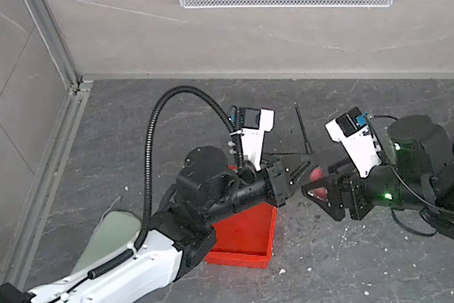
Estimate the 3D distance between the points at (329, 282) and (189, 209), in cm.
38.2
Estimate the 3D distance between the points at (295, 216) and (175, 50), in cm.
52.9
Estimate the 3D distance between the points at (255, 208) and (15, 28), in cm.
70.3
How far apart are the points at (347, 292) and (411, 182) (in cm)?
35.5
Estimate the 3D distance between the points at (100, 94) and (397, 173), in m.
0.840
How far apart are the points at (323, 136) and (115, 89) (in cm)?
54.3
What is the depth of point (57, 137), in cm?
117.6
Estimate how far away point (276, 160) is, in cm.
68.9
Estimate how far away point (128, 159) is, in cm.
107.5
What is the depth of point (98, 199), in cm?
101.3
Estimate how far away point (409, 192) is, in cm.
62.2
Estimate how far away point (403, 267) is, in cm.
91.6
